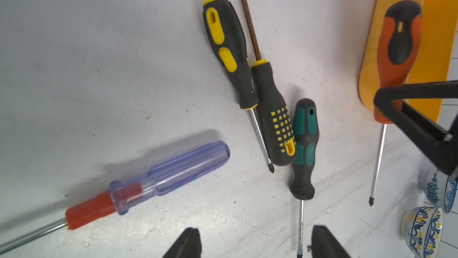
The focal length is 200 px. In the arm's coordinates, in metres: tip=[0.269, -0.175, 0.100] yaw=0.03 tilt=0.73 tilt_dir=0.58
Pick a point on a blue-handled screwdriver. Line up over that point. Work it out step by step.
Blue-handled screwdriver: at (170, 169)
Where the gripper would land: (191, 183)
Error right in the picture ≈ -0.014 m
Error up in the picture ≈ 0.011 m
Picture right, in the arm's axes = (cos(yaw), sin(yaw)) = (cos(0.03), sin(0.03)) = (1.000, 0.030)
Picture up, in the arm's axes = (-sin(yaw), cos(yaw)) = (-0.030, 1.000)
Move = error right × picture right + error up × picture up = -0.014 × (1.000, 0.030) + 0.011 × (-0.030, 1.000) = (-0.014, 0.011) m
Target = tip + move = (0.269, -0.175) + (-0.014, 0.011) = (0.255, -0.164) m
Distance to move = √((-0.014)² + 0.011²) = 0.018 m
Lined up before moving (within 0.02 m)? 0.018 < 0.02, so yes
